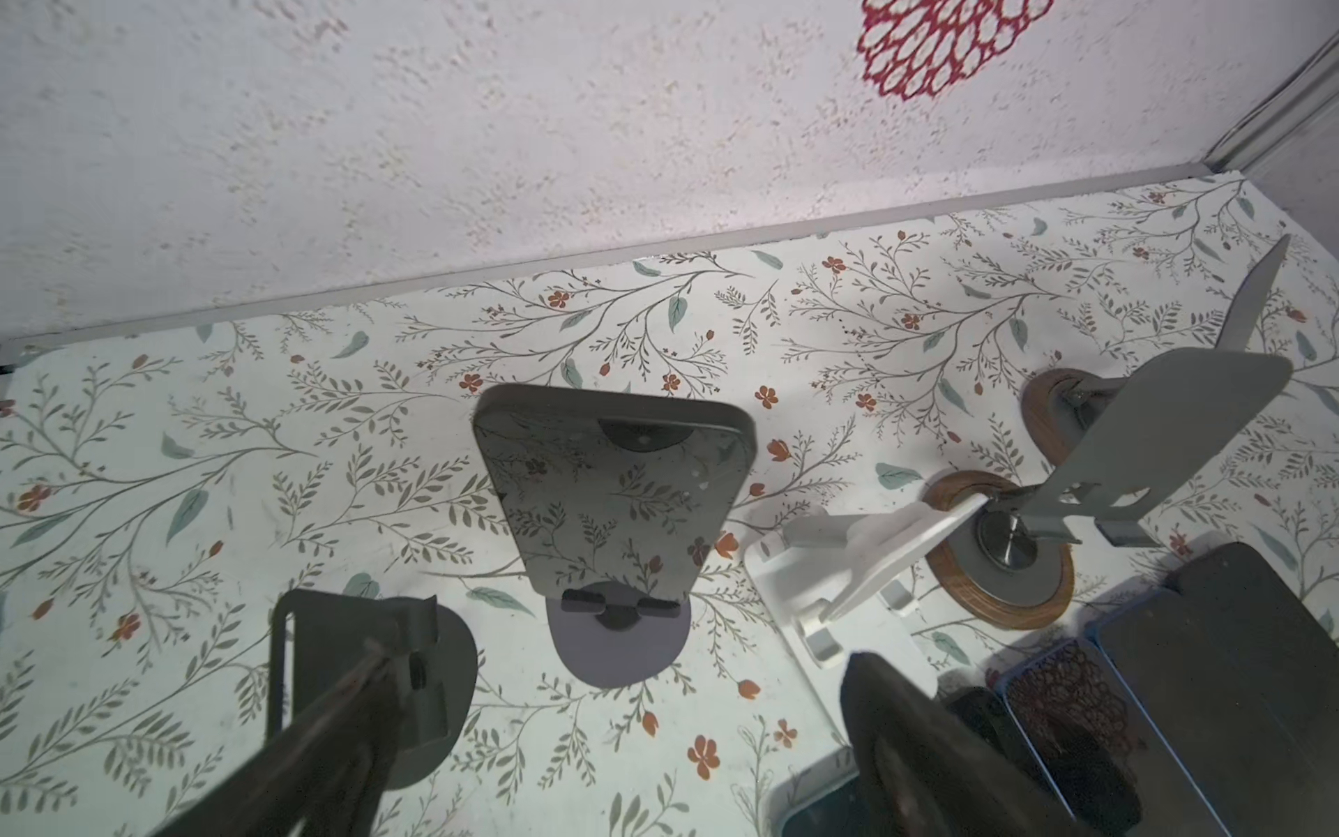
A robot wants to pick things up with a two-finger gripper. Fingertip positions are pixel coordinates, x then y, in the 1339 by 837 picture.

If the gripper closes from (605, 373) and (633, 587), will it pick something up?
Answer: Yes

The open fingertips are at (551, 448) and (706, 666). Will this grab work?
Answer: No

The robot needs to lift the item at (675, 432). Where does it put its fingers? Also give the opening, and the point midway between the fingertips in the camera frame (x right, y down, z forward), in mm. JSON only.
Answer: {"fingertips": [[603, 390], [757, 579]], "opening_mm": 67, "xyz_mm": [12, 17, 134]}

